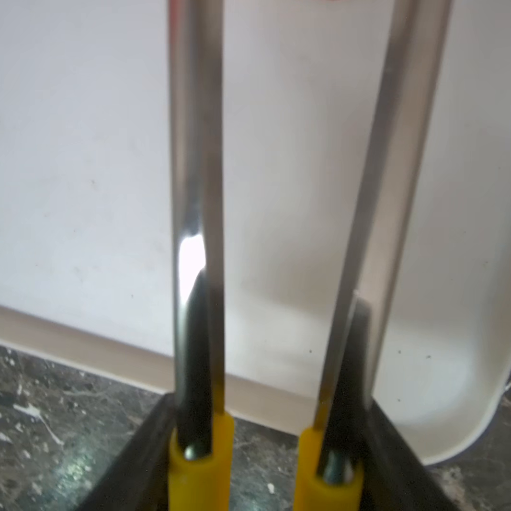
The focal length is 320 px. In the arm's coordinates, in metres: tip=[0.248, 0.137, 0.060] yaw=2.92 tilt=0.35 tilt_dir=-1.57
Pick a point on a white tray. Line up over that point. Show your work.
White tray: at (27, 124)
Spot straight below the gripper: (274, 331)
Gap right in the image ~ -0.109 m
Gap up in the image ~ 0.084 m
Image right, in the arm's axes = (cos(yaw), sin(yaw)) = (cos(2.92), sin(2.92)) = (-0.976, 0.220)
Image up, in the arm's axes = (-sin(yaw), cos(yaw)) = (-0.220, -0.976)
Move = gap right * image right + gap up * image up = -0.109 * (-0.976, 0.220) + 0.084 * (-0.220, -0.976) = (0.088, -0.106) m
New position = tip + move = (0.248, 0.137) + (0.088, -0.106) = (0.336, 0.031) m
Distance to move = sqrt(0.088**2 + (-0.106)**2) = 0.138 m
Lined up to begin with (within 0.02 m)? 0.138 >= 0.02, so no
